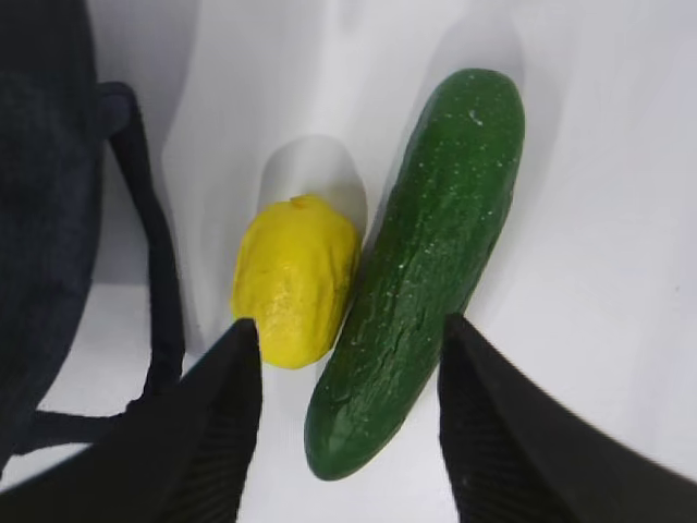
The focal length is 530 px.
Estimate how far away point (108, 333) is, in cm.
29.3
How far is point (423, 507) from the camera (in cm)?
27.3
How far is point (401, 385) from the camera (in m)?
0.207
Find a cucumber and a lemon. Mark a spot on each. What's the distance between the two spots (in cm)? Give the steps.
Cucumber: at (436, 250), depth ≈ 19.6 cm
Lemon: at (294, 279), depth ≈ 20.7 cm
Difference across the image ≈ 5.4 cm
Depth difference = 20.7 − 19.6 = 1.1 cm
Distance = √(difference across the image² + depth difference²) = √(5.4² + 1.1²) = 5.5 cm
